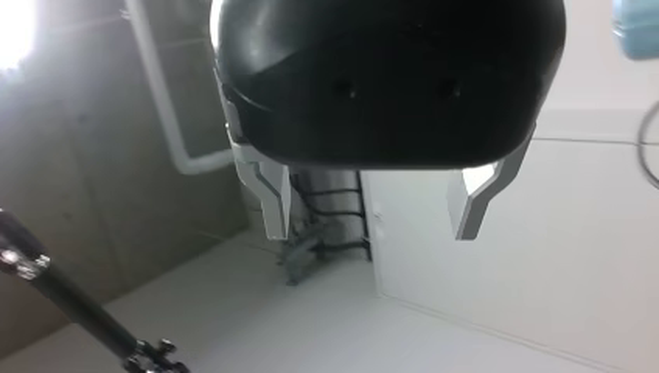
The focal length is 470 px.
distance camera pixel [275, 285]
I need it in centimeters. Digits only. 215.5
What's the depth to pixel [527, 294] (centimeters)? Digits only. 149.8
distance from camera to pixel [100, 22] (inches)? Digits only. 79.1
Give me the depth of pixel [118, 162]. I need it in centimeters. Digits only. 215.6
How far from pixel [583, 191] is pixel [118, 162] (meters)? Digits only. 1.873
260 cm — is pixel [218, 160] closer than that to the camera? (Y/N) Y
